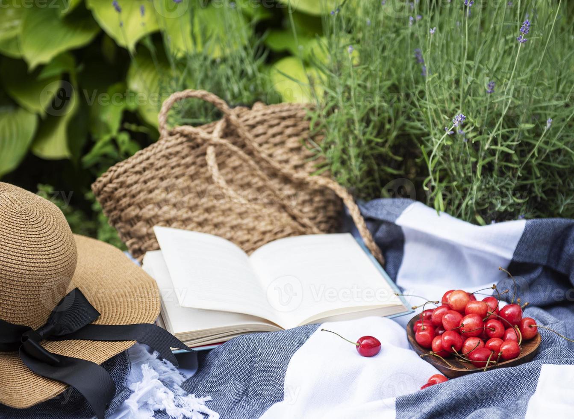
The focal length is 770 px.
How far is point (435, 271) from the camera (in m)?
1.021
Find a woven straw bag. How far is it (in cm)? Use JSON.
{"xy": [227, 179], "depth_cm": 109.5}
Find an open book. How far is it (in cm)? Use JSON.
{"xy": [262, 283], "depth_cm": 99.4}
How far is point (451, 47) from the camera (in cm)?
93.7
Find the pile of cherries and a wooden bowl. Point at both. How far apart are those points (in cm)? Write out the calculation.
Pile of cherries: pixel (474, 329), depth ≈ 82.6 cm
Wooden bowl: pixel (468, 367), depth ≈ 82.9 cm
Difference in the image plane ≈ 4.2 cm
Depth difference = 82.9 − 82.6 = 0.3 cm
Distance = √(difference in the image plane² + depth difference²) = √(4.2² + 0.3²) = 4.2 cm
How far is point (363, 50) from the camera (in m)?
1.040
